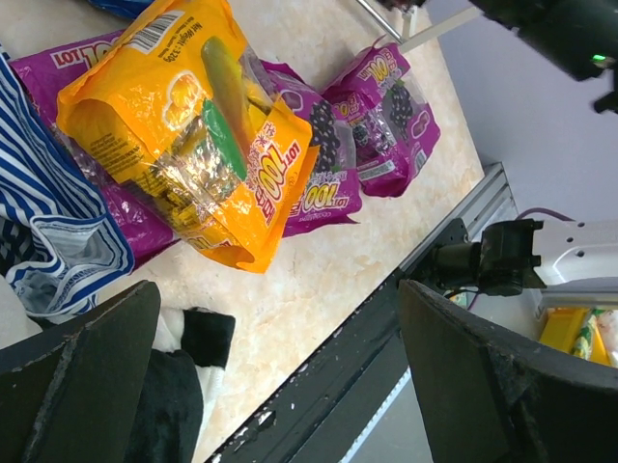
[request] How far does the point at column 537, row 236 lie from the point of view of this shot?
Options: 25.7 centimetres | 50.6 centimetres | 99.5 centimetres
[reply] 50.6 centimetres
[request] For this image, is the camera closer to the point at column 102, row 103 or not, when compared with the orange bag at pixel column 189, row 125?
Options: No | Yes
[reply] Yes
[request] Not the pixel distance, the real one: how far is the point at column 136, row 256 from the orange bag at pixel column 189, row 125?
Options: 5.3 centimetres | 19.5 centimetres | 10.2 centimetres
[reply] 10.2 centimetres
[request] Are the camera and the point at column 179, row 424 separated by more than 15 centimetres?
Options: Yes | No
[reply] Yes
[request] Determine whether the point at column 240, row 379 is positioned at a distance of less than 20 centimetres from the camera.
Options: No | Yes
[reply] No
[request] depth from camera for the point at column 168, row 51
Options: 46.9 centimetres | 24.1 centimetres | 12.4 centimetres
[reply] 24.1 centimetres
